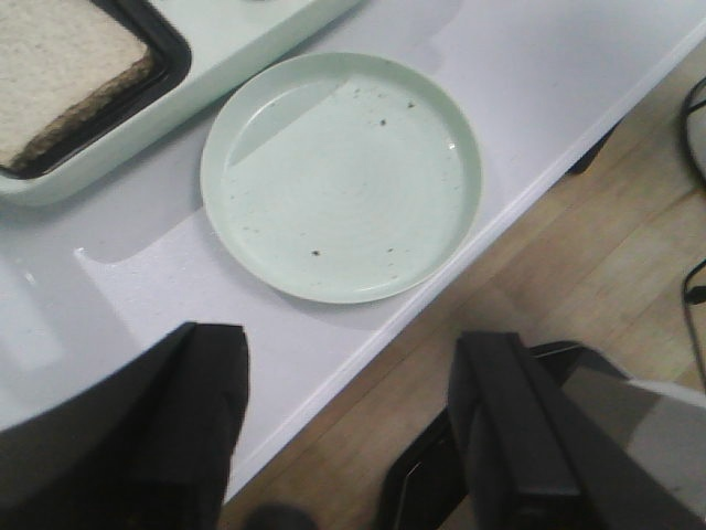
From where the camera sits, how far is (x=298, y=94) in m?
0.395

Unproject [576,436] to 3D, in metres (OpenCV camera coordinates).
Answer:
(0.034, 0.029, 0.083)

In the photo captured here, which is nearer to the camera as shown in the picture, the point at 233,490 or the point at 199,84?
the point at 233,490

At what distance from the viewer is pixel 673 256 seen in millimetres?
1158

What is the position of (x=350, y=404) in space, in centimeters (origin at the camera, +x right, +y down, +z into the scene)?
(-0.7, 31.4, 105.9)

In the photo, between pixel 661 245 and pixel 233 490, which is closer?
pixel 233 490

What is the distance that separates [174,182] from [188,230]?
3.7cm

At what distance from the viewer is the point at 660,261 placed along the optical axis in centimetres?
115.4

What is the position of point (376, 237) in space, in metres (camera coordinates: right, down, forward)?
(0.015, -0.003, 0.359)

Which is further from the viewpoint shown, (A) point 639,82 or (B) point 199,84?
(A) point 639,82

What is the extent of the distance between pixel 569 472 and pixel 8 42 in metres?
0.369

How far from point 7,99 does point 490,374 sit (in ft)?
1.058

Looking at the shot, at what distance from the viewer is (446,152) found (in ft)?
1.242

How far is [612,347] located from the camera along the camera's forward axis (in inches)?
43.06

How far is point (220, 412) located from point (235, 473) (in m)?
0.258

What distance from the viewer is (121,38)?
33.4 centimetres

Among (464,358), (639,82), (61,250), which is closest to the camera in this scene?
(464,358)

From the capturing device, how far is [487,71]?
40.9 cm

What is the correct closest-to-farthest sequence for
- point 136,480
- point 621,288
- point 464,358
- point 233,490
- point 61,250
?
point 136,480
point 464,358
point 233,490
point 61,250
point 621,288

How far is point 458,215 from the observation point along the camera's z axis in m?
0.360

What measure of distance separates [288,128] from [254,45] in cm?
6.0

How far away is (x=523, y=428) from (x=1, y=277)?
0.375 meters

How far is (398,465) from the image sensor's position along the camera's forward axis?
101.9cm
